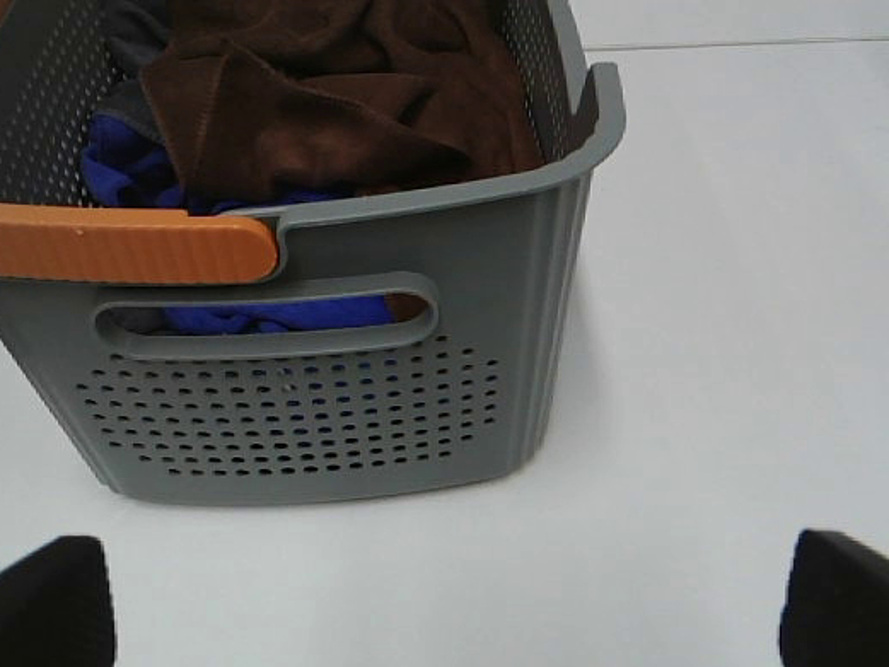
(1) distance gripper fingertips→the grey perforated basket @ (318,411), in centimetres? Reply in plain English.
Solution: The gap between the jaw tips and the grey perforated basket @ (318,411) is about 23.3 cm.
(2) Where's the blue cloth @ (137,169) relative to the claw, left or right? Reply in plain English.
Solution: In the photo, the blue cloth @ (137,169) is found to the left of the gripper.
(3) Are my fingertips within 15 cm of the orange rim strip @ (94,237)? Return a boolean.
Solution: false
(4) Depth to the blue cloth @ (137,169), please. Report lengths in centimetres. Reply in plain English.
Solution: Along the camera's viewing axis, the blue cloth @ (137,169) is 48.0 cm out.
(5) The blue cloth @ (137,169) relative to the end effector axis, up/down, as seen from the wrist camera, in centimetres? Reply in plain English.
Solution: Relative to where the jaws point in the wrist view, the blue cloth @ (137,169) is 0.9 cm up.
